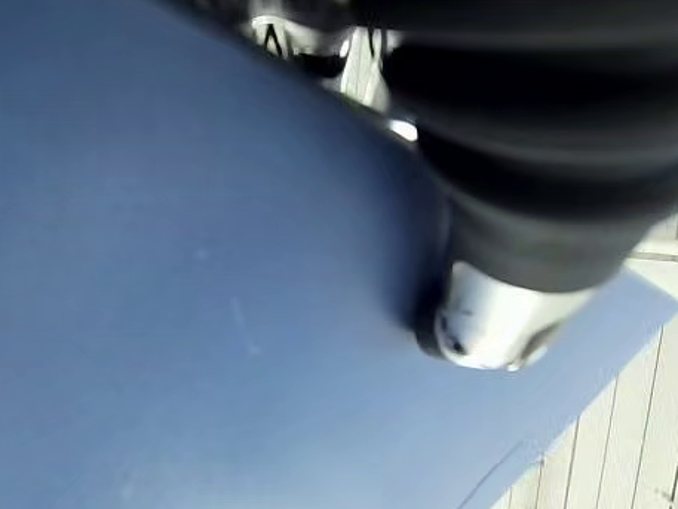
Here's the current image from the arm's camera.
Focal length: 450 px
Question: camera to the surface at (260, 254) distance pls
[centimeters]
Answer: Roughly 6.0 centimetres.

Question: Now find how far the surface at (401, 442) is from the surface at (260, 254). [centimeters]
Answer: Roughly 7.5 centimetres.

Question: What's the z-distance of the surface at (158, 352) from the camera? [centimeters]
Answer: Roughly 6.6 centimetres.

